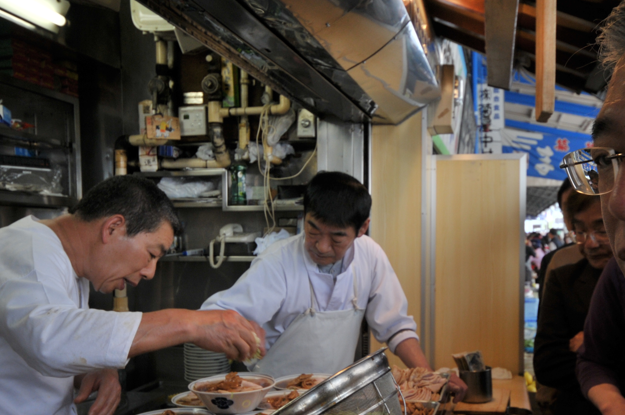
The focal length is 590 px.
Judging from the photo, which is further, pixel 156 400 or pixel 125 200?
pixel 156 400

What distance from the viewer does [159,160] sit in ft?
19.6

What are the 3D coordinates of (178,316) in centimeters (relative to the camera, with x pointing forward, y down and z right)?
(214, 40, -47)

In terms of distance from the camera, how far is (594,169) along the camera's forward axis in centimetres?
109

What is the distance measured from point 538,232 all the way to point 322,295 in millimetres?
9533

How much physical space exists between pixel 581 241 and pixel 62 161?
454 centimetres

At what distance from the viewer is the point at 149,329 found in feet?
6.76

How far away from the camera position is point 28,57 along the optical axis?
5164 millimetres

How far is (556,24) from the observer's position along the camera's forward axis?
174 inches

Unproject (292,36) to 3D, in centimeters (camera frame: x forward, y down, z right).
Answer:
(260, -73, -8)

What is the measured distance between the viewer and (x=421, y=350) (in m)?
4.66

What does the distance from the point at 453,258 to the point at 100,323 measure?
383cm

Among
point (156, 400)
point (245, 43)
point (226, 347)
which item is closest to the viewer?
point (226, 347)

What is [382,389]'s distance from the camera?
54.6 inches

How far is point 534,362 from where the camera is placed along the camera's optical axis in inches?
137

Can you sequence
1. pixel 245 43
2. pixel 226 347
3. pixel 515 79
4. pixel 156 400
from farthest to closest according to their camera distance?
pixel 515 79, pixel 156 400, pixel 245 43, pixel 226 347

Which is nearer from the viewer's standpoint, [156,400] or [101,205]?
[101,205]

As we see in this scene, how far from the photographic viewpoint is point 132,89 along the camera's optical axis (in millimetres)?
6132

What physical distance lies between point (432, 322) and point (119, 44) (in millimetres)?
4055

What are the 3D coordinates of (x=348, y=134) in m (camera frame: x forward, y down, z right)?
(5.27, -0.64, 0.33)

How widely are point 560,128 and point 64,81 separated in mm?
10514

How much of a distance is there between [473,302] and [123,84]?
4.02 metres

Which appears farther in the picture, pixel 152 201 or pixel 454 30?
pixel 454 30
